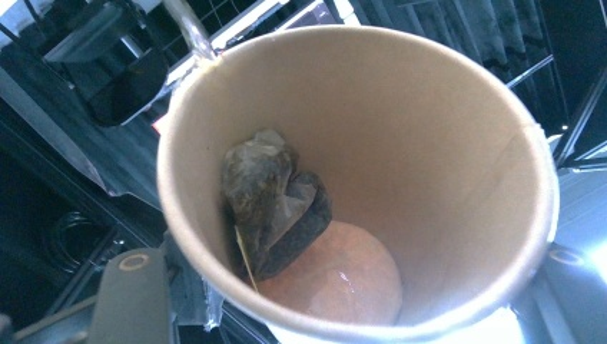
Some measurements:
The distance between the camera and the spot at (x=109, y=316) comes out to 0.054 metres.
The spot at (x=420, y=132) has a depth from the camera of 0.101 metres.
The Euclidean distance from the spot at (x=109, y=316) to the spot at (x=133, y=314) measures 0.004 metres.
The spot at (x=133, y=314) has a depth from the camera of 0.054 metres.
